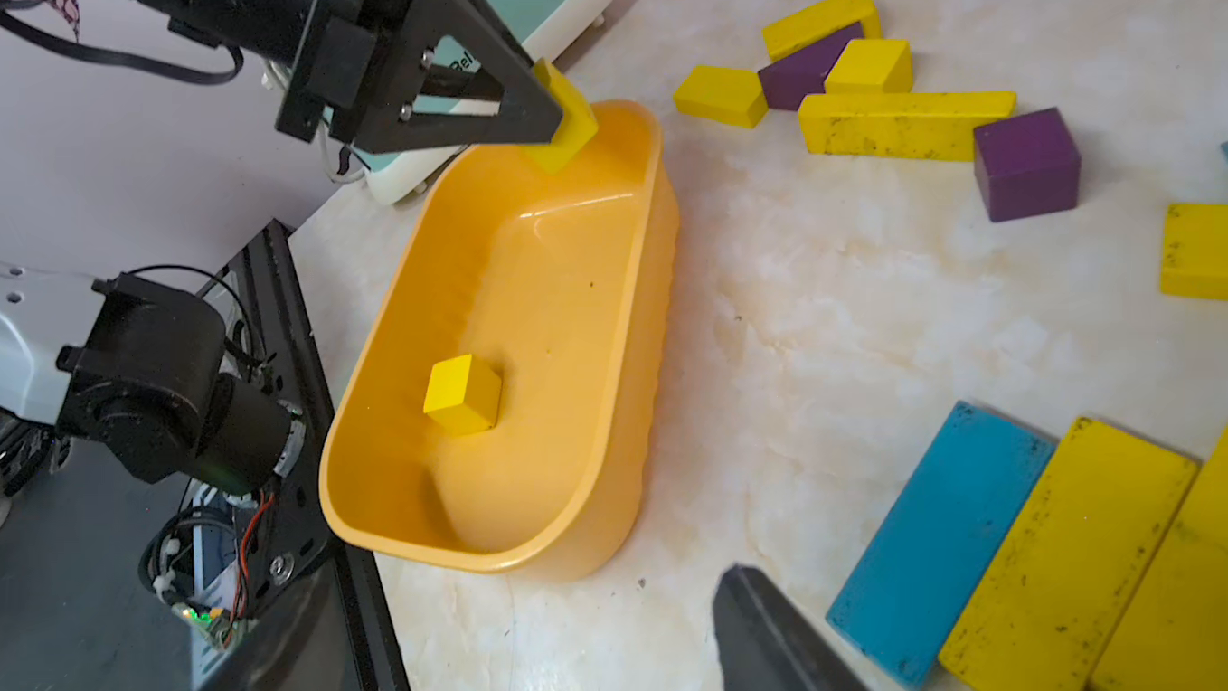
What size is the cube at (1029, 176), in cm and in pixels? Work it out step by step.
True size ≈ 3.9 cm
Edges: (1018, 116), (1037, 214)
Size in pixels = √((1037 - 1018)² + (214 - 116)²) = 100 px
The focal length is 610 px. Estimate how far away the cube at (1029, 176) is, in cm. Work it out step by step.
Depth = focal length · true size / size in pixels = 610 · 3.9 / 100 = 23.8 cm
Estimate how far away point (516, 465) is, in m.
0.324
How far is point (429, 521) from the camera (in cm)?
33.1
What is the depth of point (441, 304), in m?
0.388
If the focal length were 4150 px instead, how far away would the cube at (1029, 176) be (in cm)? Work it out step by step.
Depth = focal length · true size / size in pixels = 4150 · 3.9 / 100 = 161.8 cm
